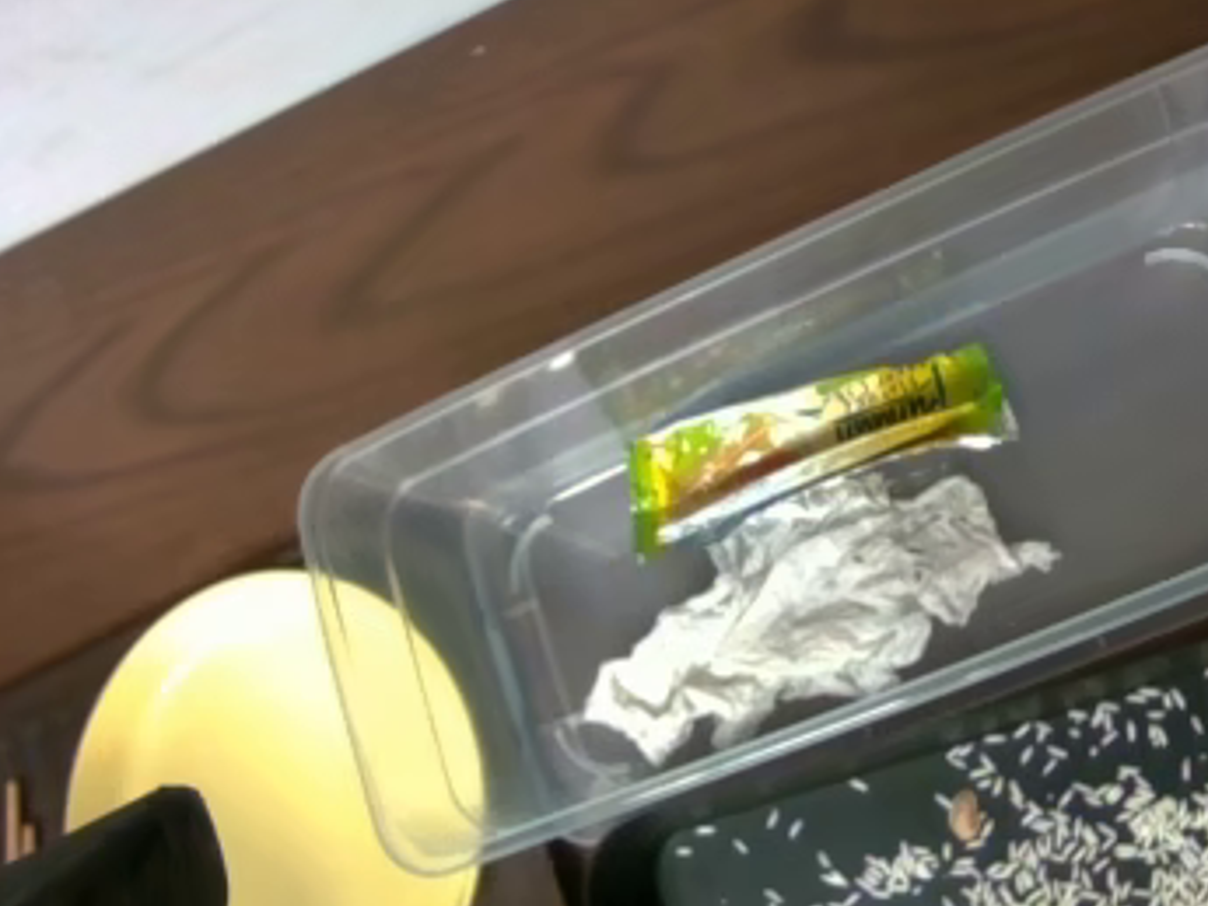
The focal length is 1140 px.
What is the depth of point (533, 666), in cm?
42.8
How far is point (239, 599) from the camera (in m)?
0.452
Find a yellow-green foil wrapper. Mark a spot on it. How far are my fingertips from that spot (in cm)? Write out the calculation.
Where the fingertips would meet: at (765, 894), depth ≈ 9.5 cm
Yellow-green foil wrapper: at (744, 453), depth ≈ 39.8 cm
Ahead = object depth − fingertip depth = 39.8 − 9.5 = 30.3 cm
Right of the fingertips ≈ -0.8 cm
Down from the fingertips ≈ -4.3 cm
Total distance = √(ahead² + right² + down²) = √(30.3² + (-0.8)² + (-4.3)²) = 30.6 cm
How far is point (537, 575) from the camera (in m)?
0.434
